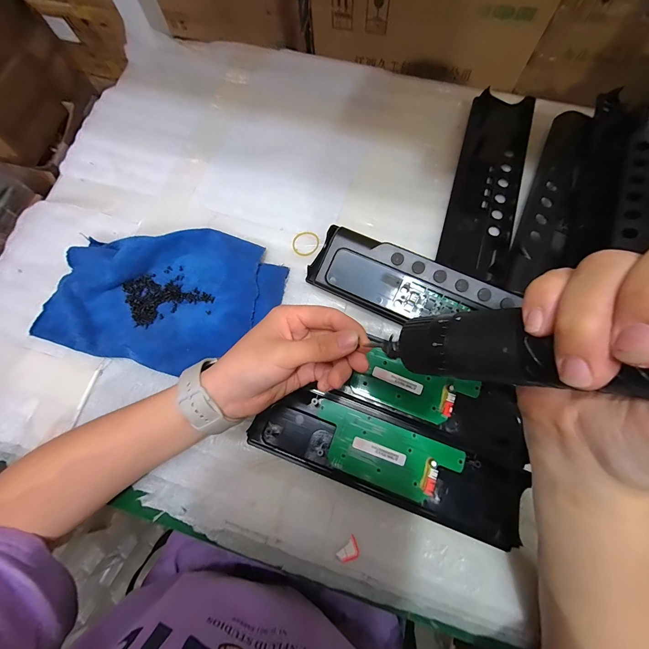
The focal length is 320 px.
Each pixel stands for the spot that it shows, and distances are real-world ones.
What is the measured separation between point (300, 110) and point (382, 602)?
547 millimetres

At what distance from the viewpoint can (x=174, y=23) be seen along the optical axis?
1.052m

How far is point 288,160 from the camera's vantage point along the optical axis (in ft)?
1.276

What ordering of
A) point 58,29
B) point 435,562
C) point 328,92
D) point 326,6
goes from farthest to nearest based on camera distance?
point 58,29
point 326,6
point 328,92
point 435,562

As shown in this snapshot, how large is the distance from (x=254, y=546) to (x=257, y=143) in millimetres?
443

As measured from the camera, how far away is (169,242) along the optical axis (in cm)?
35.0

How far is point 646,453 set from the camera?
0.348 feet

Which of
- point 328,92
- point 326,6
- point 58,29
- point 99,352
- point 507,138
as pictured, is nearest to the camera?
point 99,352

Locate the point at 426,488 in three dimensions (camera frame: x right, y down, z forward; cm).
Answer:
(9.0, 14.4, 27.9)

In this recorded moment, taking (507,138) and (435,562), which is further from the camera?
(507,138)

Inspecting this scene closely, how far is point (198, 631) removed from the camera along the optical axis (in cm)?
22.2

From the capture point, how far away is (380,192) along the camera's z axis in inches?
14.78

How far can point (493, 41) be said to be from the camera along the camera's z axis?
2.465 feet

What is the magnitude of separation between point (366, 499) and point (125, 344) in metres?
0.284

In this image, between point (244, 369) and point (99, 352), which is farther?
point (99, 352)

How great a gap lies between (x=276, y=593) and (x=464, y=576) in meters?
0.164

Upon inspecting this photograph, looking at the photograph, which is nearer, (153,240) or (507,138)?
(153,240)

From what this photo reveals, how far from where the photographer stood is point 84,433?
0.258 metres

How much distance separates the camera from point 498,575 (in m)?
0.272

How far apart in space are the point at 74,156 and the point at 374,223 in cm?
39.4

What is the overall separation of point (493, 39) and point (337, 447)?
98.4 centimetres

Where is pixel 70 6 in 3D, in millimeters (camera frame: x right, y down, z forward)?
(-861, -1077, 1075)

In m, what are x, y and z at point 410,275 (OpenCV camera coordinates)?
(0.084, -0.047, 0.309)
